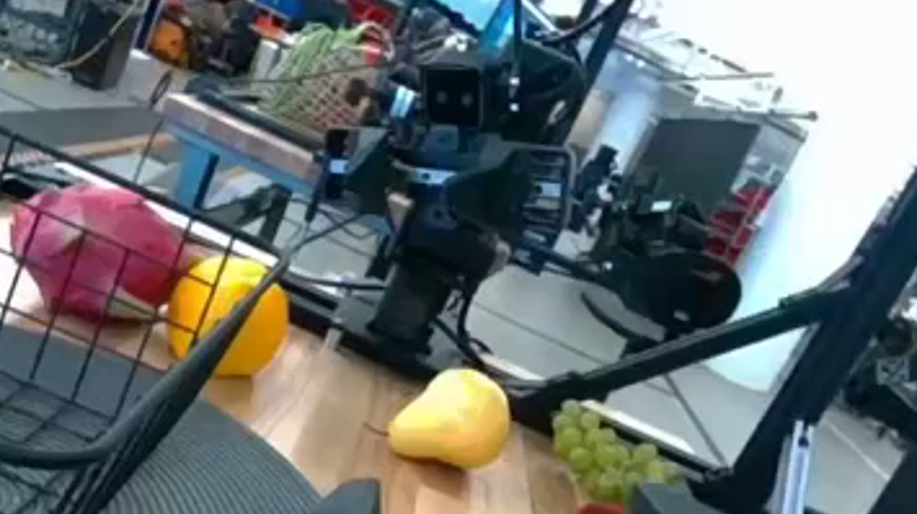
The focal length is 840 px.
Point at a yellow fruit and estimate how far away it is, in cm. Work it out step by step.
Position in the image: (450, 430)
Edge pixels: (405, 408), (509, 425)
Size in the image = √((509 − 405)² + (425 − 408)²) = 105 px
Actual size ≈ 7.6 cm
Distance from the camera = focal length × actual size ÷ size in the image = 840 × 7.6 ÷ 105 = 60.8 cm
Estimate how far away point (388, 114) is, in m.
0.61
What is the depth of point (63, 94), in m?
3.82
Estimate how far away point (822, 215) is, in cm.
463.3
